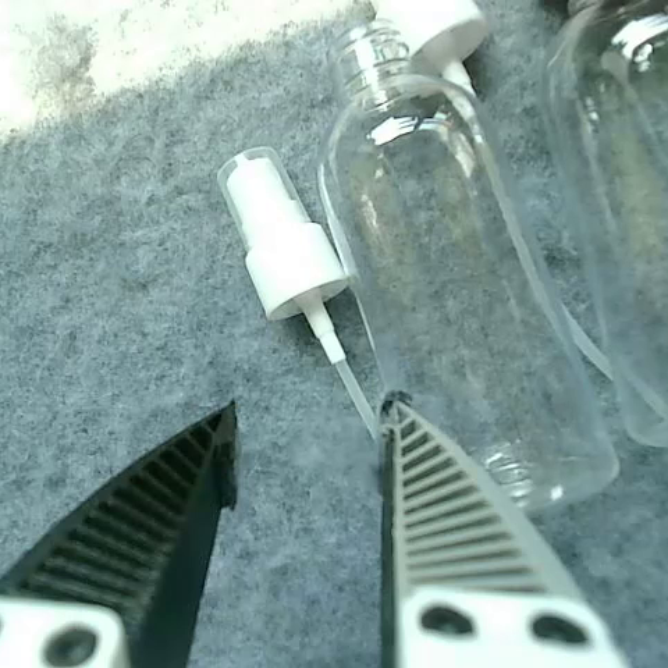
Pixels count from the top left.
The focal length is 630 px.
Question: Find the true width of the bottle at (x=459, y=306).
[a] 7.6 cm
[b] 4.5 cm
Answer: b

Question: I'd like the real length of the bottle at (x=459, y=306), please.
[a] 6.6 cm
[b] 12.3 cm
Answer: b

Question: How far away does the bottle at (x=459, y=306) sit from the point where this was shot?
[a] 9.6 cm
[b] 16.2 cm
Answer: b

